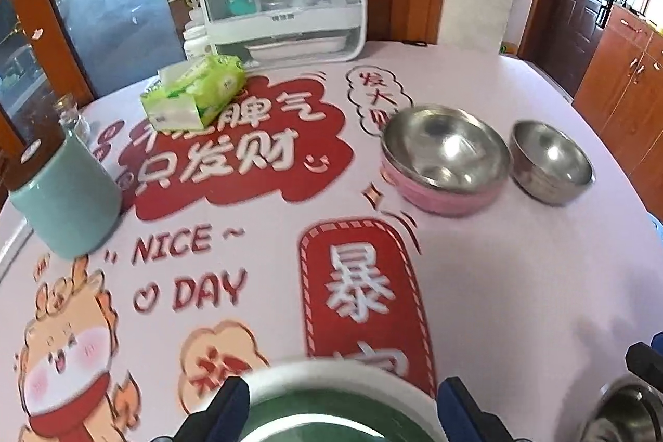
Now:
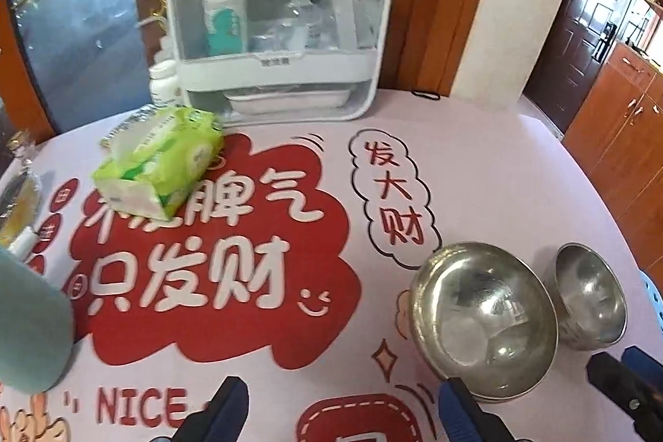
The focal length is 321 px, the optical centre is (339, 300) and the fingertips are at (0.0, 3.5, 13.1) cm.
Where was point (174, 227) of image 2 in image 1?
[208, 133]
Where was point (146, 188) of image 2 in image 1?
[188, 101]
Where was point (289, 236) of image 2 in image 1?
[298, 129]
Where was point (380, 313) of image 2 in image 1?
[369, 168]
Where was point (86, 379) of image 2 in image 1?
[127, 236]
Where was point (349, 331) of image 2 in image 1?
[343, 178]
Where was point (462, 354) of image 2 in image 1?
[430, 175]
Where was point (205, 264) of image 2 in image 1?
[233, 150]
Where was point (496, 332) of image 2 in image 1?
[459, 165]
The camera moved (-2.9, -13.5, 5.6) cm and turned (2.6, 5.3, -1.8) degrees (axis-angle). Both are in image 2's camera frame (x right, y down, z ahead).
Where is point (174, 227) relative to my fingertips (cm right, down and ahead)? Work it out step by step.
Match in image 1: (208, 133)
Lens distortion: too large to triangulate
Estimated depth ≈ 29.2 cm
Right of the camera ≈ -16.9 cm
Down from the camera ≈ -7.5 cm
Offset = (right, down, depth) - fingertips = (-16.9, -7.5, 29.2) - (0.0, 3.5, 13.1) = (-16.9, -11.0, 16.1) cm
Would closing now pinch that exact spot? no
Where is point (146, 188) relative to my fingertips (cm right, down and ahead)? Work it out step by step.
Match in image 1: (188, 101)
Lens distortion: too large to triangulate
Estimated depth ≈ 25.0 cm
Right of the camera ≈ -18.2 cm
Down from the camera ≈ -10.6 cm
Offset = (right, down, depth) - fingertips = (-18.2, -10.6, 25.0) - (0.0, 3.5, 13.1) = (-18.2, -14.1, 11.9) cm
Would closing now pinch that exact spot? no
